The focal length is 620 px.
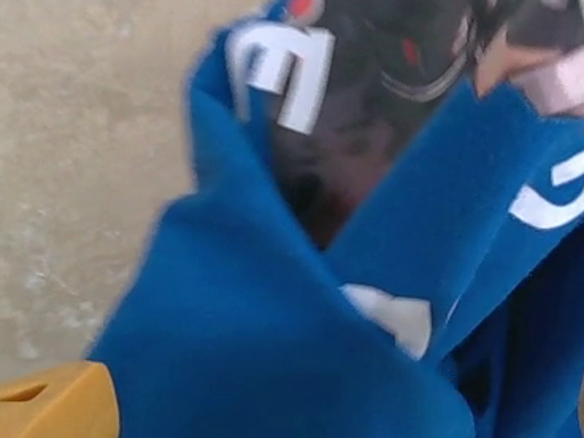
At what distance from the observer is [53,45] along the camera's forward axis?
44.5 cm

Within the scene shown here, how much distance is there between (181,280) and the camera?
13.3cm

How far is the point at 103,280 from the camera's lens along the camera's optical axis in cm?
36.1

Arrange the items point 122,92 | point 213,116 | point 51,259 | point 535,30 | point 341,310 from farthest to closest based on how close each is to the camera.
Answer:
point 122,92, point 51,259, point 213,116, point 341,310, point 535,30

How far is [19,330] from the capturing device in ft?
1.106

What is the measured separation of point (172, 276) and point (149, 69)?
1.150 ft

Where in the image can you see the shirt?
[297,399]

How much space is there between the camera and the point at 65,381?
87 mm

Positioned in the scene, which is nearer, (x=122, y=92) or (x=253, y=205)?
(x=253, y=205)

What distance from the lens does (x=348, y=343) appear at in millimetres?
120

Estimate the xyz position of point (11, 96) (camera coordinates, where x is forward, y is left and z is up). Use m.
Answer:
(0.414, 0.184, 0.081)

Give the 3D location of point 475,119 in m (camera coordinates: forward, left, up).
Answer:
(0.103, -0.031, 0.017)

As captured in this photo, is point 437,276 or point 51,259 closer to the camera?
point 437,276

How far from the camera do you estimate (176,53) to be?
46.9 cm

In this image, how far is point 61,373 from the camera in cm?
9.0

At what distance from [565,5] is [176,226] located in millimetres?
90
